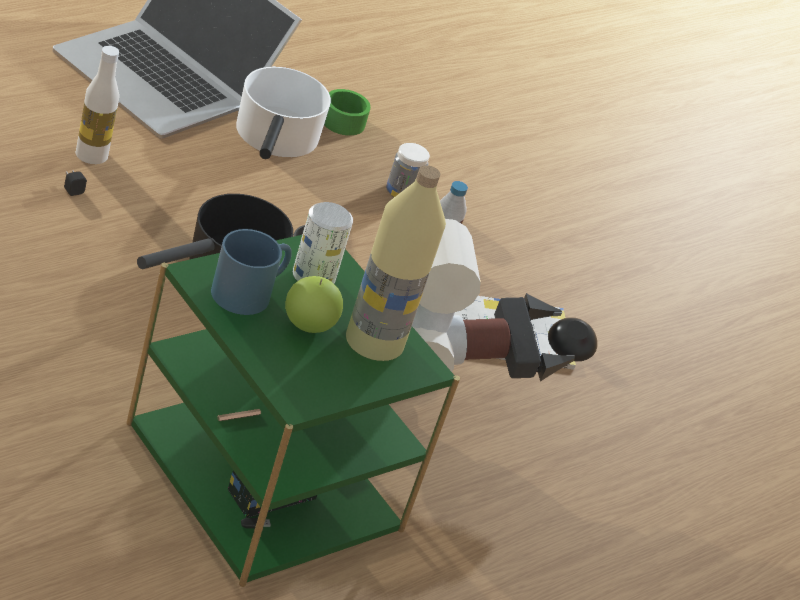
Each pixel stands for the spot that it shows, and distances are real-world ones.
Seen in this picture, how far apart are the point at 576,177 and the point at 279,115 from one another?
0.66 meters

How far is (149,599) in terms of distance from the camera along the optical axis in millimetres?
2658

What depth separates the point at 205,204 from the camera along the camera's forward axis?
10.634 ft

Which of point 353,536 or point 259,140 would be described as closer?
point 353,536

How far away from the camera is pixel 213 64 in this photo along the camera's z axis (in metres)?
3.69

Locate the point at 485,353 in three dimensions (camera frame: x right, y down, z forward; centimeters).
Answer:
(14.1, 8.8, 304.0)

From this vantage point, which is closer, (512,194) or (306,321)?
(306,321)

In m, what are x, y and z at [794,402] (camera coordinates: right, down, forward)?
(0.723, 0.188, 3.387)

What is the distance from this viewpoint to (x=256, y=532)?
2647 millimetres

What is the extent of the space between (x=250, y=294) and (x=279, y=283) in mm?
105

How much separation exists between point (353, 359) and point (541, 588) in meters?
0.51

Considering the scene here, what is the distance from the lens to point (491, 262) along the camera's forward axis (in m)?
3.48

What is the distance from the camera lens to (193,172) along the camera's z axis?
3.46 meters

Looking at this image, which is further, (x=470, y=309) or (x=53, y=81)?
(x=53, y=81)

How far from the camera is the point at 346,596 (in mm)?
2756

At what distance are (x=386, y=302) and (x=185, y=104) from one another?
114.0cm

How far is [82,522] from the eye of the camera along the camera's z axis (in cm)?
273.7
